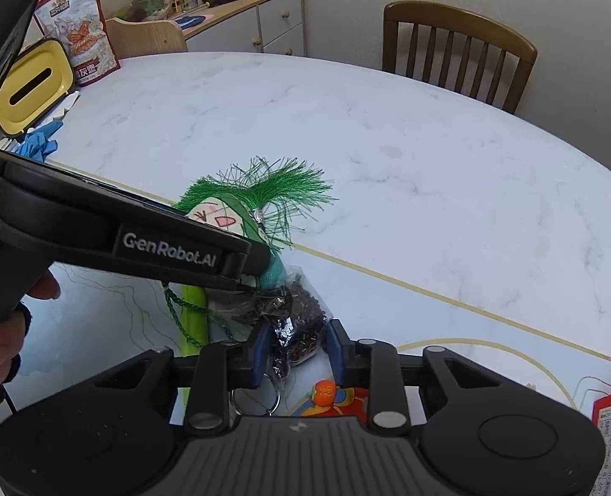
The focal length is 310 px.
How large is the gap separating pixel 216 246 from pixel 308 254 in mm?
124

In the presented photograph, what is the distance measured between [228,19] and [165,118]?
0.427 metres

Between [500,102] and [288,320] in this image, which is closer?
[288,320]

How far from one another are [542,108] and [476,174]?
0.918 metres

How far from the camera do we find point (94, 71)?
0.446 m

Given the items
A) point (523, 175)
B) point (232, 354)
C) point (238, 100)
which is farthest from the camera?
point (238, 100)

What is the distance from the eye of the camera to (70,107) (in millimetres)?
410

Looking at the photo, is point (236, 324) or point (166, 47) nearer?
point (236, 324)

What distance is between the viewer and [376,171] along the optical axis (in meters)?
0.264

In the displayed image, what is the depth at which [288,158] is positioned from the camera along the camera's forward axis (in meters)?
0.276

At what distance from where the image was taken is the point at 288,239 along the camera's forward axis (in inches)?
8.92

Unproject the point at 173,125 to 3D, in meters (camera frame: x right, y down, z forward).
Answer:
(-0.153, -0.143, 0.324)

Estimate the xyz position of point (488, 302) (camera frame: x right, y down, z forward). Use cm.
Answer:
(12.8, 3.8, 19.2)

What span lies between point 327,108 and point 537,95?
93.3 centimetres

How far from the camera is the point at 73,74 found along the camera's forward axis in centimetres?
43.0

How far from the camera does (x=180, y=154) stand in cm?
29.1

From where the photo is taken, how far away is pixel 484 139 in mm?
292
